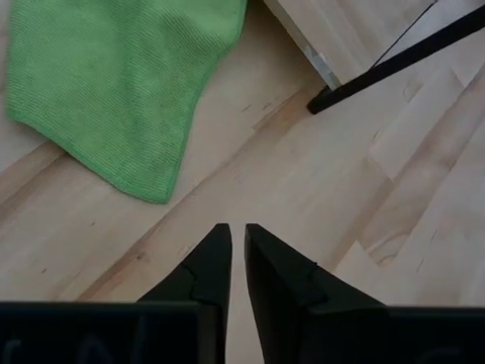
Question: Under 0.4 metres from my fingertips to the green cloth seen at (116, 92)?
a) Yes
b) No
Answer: a

